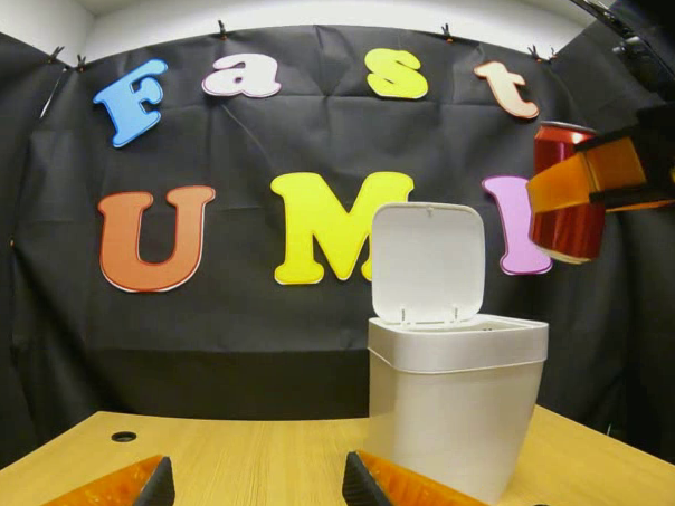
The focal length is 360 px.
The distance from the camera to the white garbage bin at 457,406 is 311 millimeters.
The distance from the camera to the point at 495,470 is 312 millimeters.
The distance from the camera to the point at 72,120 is 750 millimeters.
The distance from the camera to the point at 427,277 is 510 millimeters.
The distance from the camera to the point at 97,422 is 510 millimeters.
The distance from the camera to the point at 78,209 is 692 millimeters.
